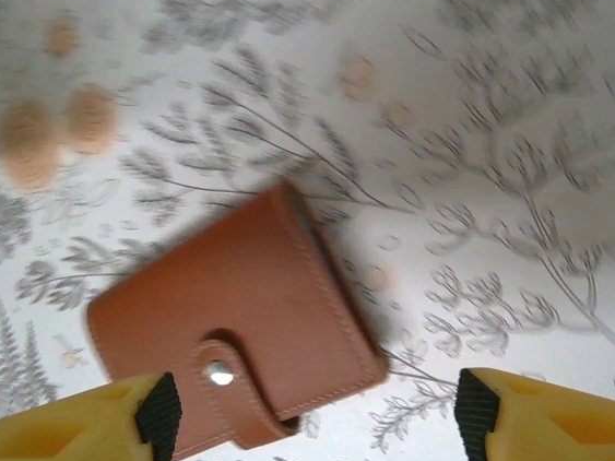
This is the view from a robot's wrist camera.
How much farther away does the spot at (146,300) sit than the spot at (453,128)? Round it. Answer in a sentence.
Subtracting the depth of the spot at (453,128) from that of the spot at (146,300) gives 0.03m.

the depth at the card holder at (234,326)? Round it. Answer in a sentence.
Relative to the camera, the card holder at (234,326) sits at a depth of 0.15m.

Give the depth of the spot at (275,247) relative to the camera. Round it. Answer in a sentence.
The distance from the camera to the spot at (275,247) is 0.14m.

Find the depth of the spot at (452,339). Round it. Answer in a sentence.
Relative to the camera, the spot at (452,339) sits at a depth of 0.14m.

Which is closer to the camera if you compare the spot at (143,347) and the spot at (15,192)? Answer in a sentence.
The spot at (143,347) and the spot at (15,192) differ in depth, and the closer of them is the spot at (143,347).

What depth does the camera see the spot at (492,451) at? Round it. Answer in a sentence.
In this image, the depth of the spot at (492,451) is roughly 0.08m.

